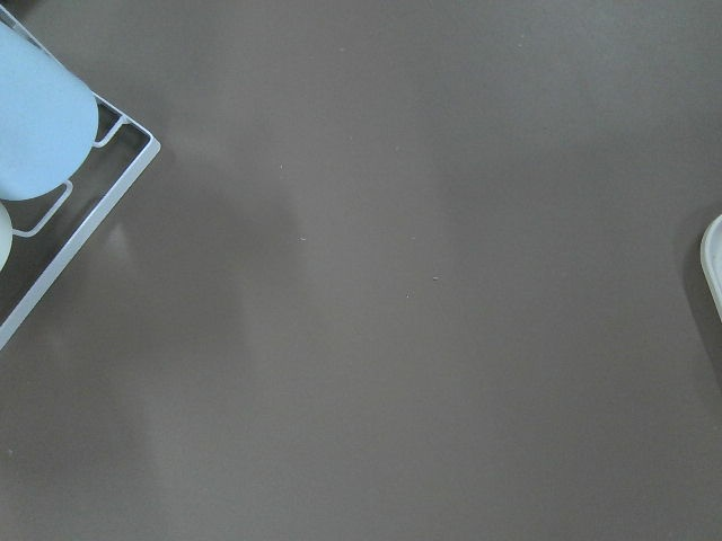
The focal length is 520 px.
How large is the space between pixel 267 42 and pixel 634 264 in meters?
0.29

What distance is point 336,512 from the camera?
31.4 cm

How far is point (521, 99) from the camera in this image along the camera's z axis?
361 millimetres

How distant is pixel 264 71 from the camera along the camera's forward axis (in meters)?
0.36

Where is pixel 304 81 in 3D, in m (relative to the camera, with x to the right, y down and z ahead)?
(-0.040, -0.132, 0.362)

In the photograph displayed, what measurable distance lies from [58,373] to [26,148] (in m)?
0.15

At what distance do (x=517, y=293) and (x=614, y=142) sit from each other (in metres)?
0.13

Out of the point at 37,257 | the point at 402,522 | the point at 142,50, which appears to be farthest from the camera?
the point at 142,50

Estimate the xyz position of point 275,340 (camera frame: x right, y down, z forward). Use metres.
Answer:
(-0.054, 0.043, 0.331)

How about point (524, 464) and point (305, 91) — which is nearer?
point (524, 464)

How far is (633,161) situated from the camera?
354mm

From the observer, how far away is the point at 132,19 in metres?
0.37

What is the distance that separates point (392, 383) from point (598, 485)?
0.14m

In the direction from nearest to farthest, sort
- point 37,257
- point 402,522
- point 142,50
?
point 402,522 → point 37,257 → point 142,50

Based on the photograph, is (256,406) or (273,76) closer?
(256,406)

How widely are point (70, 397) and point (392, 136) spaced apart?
0.868 feet

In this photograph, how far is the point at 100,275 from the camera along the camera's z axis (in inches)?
13.29

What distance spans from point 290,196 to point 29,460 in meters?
0.23

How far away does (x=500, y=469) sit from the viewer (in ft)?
1.05

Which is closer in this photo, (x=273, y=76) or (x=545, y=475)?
(x=545, y=475)

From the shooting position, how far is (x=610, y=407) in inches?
12.83

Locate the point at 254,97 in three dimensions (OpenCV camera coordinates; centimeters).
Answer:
(-7.3, -12.1, 36.0)

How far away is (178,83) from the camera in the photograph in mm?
361
